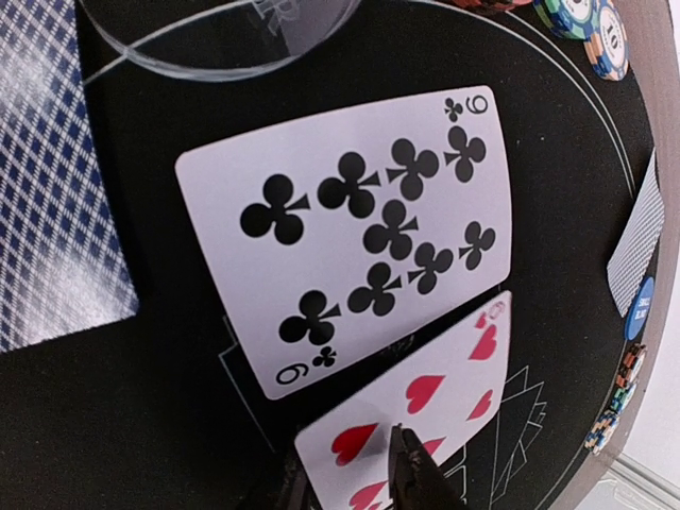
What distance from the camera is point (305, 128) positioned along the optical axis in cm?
7.1

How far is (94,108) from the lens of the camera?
0.171 feet

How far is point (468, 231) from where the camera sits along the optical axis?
9.8 cm

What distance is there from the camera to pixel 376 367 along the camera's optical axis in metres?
0.10

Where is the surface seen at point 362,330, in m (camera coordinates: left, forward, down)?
(-0.004, 0.090, 0.020)

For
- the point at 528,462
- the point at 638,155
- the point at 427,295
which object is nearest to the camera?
the point at 427,295

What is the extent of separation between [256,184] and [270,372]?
44mm

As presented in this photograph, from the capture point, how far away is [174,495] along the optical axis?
79 millimetres

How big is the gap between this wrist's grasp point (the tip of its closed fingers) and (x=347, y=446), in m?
0.003

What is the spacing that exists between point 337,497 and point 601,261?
0.523 ft

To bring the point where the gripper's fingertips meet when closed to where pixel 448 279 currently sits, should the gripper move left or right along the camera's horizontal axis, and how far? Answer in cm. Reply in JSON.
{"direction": "right", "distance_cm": 2.8}

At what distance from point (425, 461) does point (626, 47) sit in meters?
0.19

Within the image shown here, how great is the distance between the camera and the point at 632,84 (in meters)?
0.14

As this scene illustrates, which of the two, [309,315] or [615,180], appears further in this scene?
[615,180]

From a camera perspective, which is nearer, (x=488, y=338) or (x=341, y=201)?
(x=341, y=201)

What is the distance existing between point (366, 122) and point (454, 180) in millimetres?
30

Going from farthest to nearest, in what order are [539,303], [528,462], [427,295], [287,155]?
1. [528,462]
2. [539,303]
3. [427,295]
4. [287,155]

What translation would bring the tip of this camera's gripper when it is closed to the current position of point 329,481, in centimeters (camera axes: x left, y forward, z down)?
(0.6, 0.3, 1.5)

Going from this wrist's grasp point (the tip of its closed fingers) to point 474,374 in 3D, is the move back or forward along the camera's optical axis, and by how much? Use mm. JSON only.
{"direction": "forward", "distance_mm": 22}

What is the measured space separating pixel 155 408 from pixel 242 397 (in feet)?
0.07

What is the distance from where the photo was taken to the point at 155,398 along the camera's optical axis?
0.233ft

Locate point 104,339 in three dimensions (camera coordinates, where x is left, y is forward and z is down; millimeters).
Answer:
(51, 63, 18)

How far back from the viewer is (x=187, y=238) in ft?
0.22

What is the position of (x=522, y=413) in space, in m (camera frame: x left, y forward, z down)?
(-0.086, 0.149, 0.078)

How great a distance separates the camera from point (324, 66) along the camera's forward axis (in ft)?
0.23

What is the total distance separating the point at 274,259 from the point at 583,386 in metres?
0.21

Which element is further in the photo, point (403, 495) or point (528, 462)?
point (528, 462)
